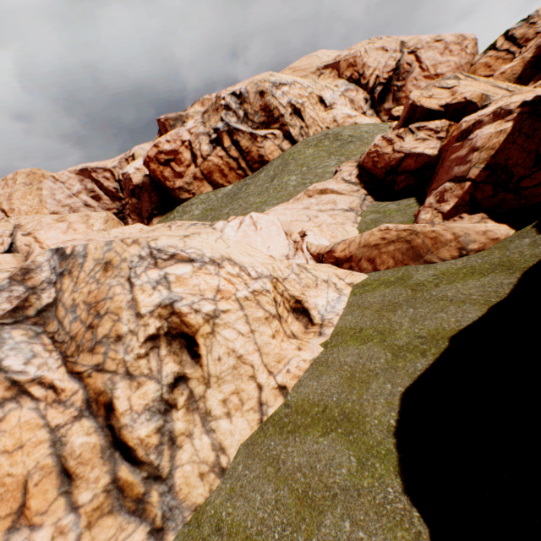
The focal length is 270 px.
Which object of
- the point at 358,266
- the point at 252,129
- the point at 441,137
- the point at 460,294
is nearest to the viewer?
the point at 460,294

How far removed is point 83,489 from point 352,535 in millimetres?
5658

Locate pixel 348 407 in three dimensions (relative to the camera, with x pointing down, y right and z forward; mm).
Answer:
(3444, 1960, 6781)

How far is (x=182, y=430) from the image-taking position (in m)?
6.85

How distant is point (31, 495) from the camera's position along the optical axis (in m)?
5.60

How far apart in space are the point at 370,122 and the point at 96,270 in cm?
5807

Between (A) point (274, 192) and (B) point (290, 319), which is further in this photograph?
(A) point (274, 192)

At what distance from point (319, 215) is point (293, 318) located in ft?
38.5

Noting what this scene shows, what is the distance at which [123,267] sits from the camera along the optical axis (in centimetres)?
783

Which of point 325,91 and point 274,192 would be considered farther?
point 325,91

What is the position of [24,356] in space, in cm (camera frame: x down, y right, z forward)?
(220, -629, 693)

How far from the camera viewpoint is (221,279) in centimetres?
861

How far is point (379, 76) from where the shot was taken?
53969 mm

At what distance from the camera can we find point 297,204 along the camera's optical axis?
21953 mm

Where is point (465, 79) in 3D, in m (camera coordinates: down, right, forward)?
(-15.33, 15.60, 21.66)

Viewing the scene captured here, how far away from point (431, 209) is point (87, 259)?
1511 cm

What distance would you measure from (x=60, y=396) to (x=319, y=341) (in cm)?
741

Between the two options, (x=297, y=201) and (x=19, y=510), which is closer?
(x=19, y=510)

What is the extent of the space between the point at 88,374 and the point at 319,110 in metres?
55.2

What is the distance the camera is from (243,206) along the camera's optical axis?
29.9 meters

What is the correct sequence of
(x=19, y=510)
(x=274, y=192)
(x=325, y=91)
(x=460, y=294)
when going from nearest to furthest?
(x=19, y=510)
(x=460, y=294)
(x=274, y=192)
(x=325, y=91)

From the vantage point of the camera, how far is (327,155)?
34.2 metres

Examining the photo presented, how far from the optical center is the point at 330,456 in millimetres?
5984
